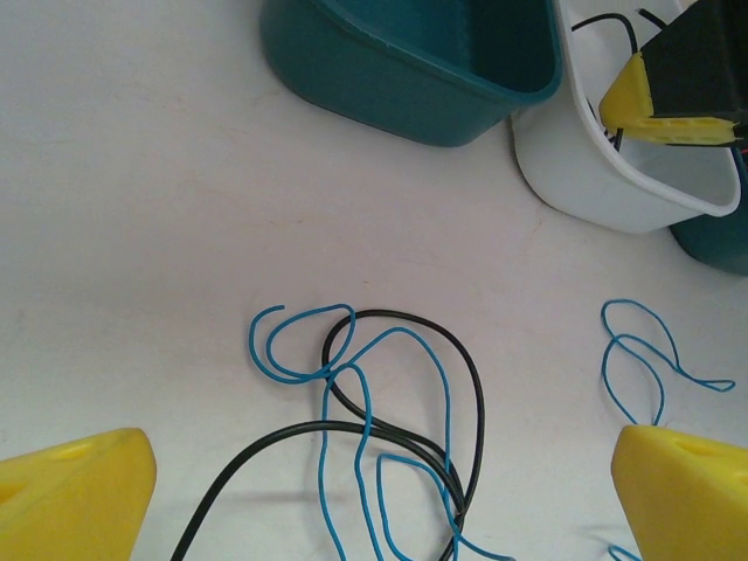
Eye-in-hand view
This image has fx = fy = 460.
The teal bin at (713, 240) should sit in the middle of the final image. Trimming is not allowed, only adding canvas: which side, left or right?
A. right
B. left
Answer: A
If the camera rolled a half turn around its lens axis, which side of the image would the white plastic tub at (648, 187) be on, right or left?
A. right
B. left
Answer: B
